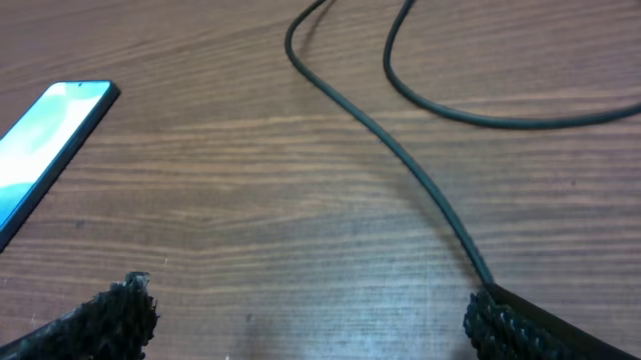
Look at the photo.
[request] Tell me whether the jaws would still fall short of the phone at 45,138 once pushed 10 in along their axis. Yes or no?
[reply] no
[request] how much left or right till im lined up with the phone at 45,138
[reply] Estimate: 0.210 m to the left.
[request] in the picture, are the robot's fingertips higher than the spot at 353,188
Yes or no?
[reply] No.
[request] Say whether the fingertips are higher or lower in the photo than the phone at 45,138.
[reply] In the photo, the fingertips appear lower than the phone at 45,138.
